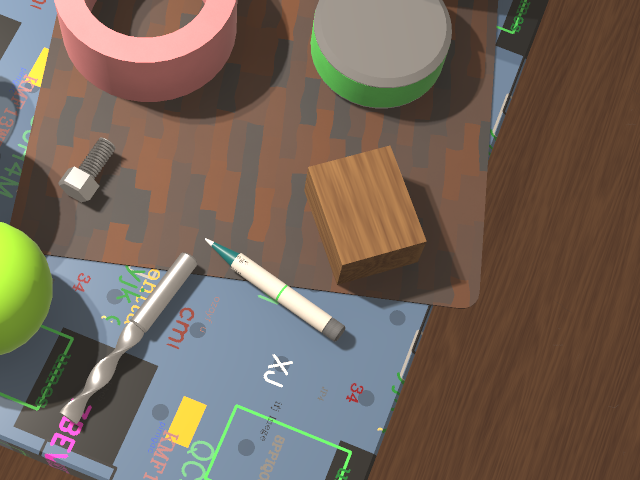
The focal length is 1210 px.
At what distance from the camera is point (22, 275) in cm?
63.2

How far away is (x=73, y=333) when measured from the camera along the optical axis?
27.00 inches

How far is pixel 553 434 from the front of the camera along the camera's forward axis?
4.320ft

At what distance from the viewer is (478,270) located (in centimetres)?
71.8

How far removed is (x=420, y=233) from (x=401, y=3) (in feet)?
0.496

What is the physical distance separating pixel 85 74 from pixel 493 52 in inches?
10.14

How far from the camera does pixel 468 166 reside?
74.3cm

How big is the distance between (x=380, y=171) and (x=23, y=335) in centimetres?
22.0

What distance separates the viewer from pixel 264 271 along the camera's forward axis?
0.697m

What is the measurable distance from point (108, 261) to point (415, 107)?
0.697 ft

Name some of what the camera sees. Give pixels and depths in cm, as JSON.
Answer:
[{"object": "pen", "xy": [280, 292], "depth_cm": 69.2}, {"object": "block", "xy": [364, 214], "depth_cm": 68.9}]

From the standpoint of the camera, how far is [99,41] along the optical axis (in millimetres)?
700

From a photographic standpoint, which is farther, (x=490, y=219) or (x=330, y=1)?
(x=490, y=219)

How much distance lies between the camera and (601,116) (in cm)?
146.7

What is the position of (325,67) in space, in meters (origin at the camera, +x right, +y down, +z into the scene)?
(0.003, -0.105, 0.736)

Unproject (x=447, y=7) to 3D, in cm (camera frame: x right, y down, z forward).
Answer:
(8.3, -15.1, 78.4)

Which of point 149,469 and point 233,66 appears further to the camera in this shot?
point 233,66

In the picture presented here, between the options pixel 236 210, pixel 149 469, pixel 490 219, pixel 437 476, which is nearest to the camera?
pixel 149 469
